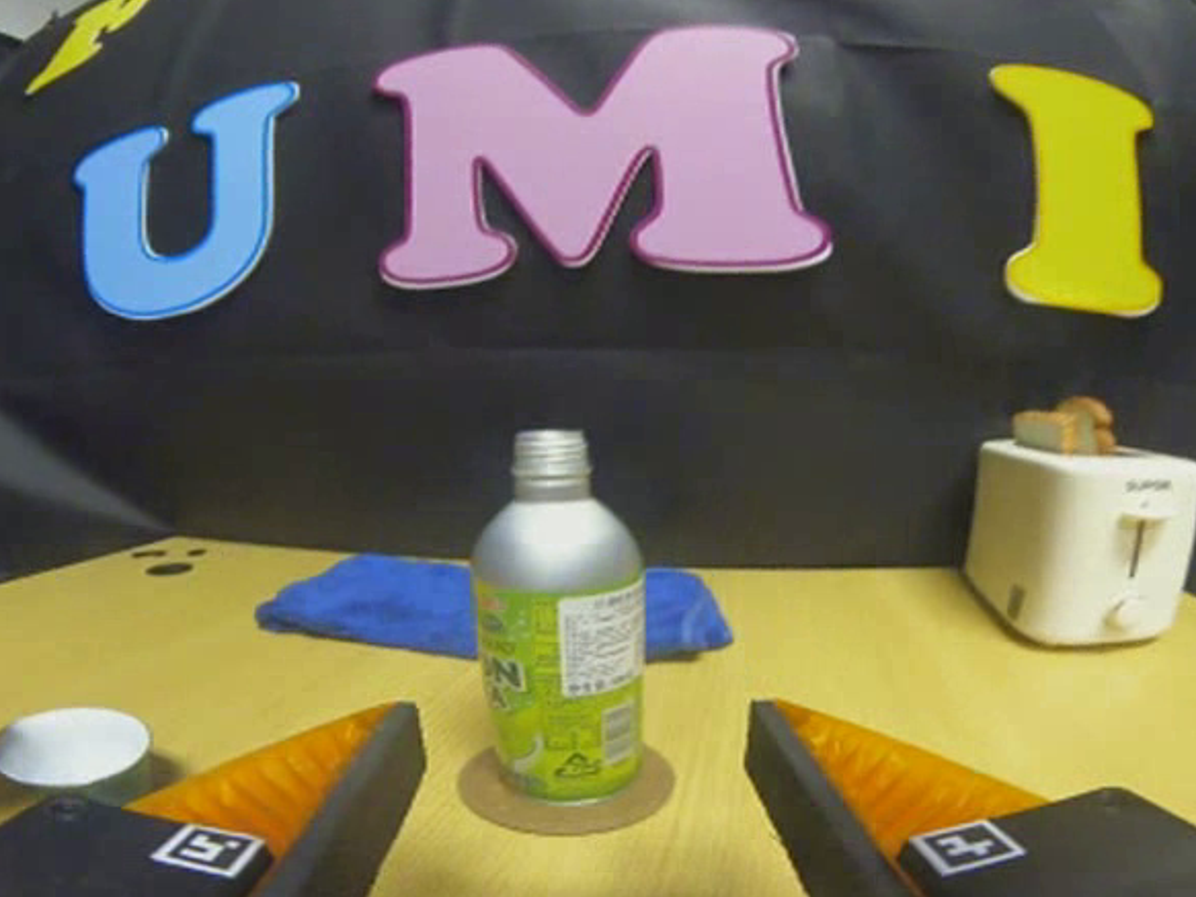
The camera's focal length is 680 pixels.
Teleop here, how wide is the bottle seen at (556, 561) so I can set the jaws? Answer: 2.5 in
